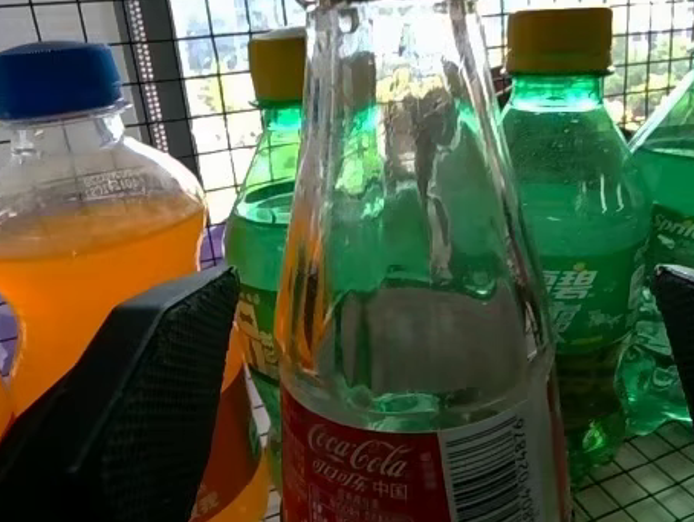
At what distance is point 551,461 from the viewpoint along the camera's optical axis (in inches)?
4.54

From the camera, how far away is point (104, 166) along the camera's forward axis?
0.155 meters

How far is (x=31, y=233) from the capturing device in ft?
0.477

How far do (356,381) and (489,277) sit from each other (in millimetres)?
30

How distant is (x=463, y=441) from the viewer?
0.104 metres

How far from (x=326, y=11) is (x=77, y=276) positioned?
0.089 meters

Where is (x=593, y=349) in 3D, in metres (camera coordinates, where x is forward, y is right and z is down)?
(0.182, 0.076, 0.027)

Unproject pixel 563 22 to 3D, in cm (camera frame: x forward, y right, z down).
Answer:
(16.4, 6.1, -6.8)

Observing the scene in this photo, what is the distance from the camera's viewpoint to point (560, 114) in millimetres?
173

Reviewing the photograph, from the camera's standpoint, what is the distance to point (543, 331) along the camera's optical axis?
0.112 m

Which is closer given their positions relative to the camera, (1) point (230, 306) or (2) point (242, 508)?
(1) point (230, 306)

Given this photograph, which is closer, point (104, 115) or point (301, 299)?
point (301, 299)

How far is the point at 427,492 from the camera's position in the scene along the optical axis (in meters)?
0.106

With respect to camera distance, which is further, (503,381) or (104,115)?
(104,115)

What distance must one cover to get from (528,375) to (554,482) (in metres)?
0.025

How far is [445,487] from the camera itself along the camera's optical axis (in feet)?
0.346

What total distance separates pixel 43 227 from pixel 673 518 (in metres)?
0.215
